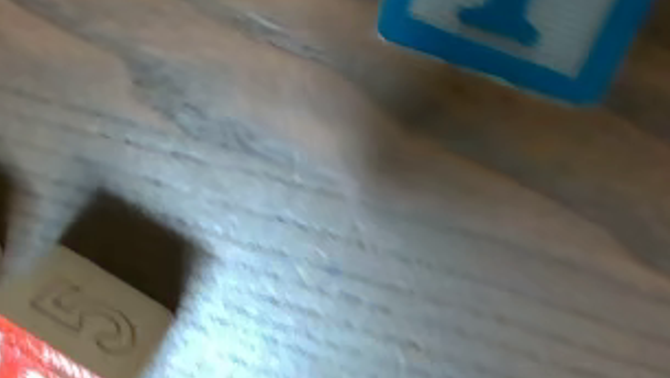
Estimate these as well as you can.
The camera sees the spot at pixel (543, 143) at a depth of 12.8 centimeters.
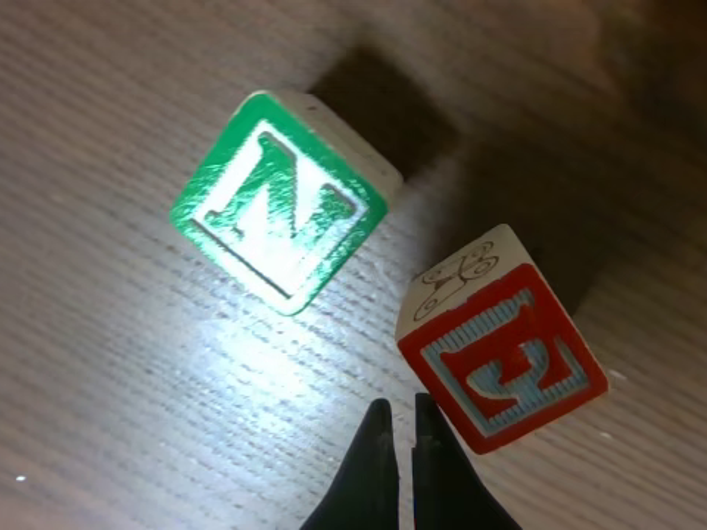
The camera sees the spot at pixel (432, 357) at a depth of 8.5 centimeters.
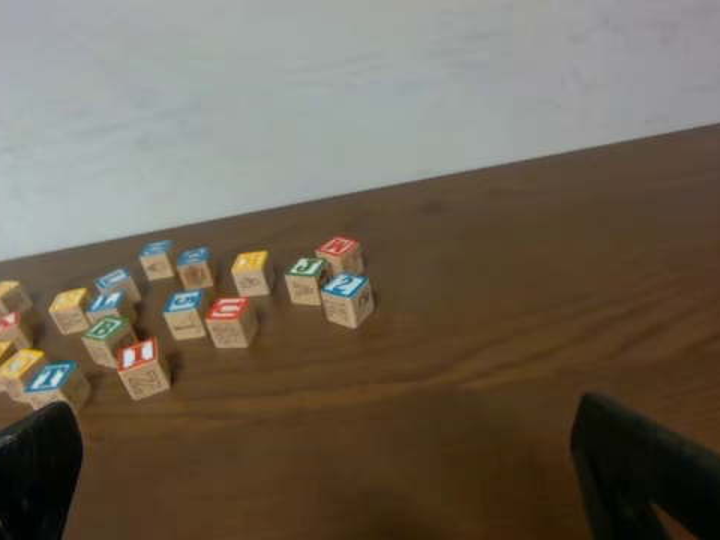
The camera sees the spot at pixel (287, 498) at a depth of 26.7 centimeters.
